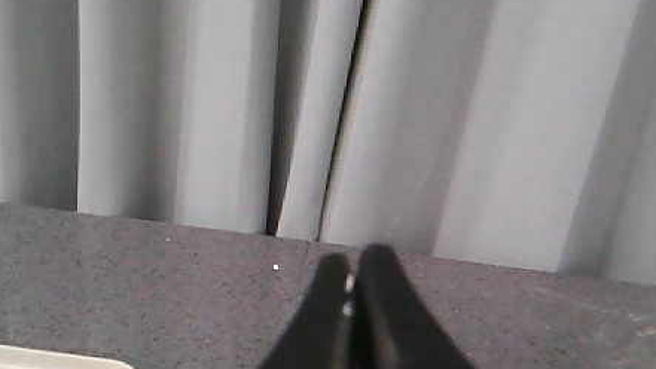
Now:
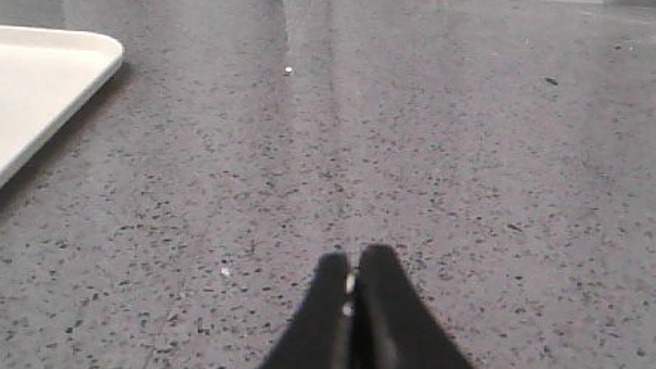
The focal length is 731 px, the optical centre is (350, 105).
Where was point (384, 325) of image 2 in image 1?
on the gripper
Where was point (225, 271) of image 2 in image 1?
out of view
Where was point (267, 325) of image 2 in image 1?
out of view
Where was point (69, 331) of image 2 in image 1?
out of view
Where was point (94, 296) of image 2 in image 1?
out of view
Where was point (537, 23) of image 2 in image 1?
[497, 308]
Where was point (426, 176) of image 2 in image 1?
out of view
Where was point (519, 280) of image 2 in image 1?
out of view
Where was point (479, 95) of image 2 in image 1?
out of view
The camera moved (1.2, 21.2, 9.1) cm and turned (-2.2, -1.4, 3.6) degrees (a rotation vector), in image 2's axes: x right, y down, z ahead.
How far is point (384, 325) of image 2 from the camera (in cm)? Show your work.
Same point in image 1: it moves with the camera, so can't triangulate
Depth by eye: about 8.8 cm
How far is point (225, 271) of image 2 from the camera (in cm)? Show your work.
Same point in image 1: out of view, so can't triangulate
Depth by eye: about 26.5 cm
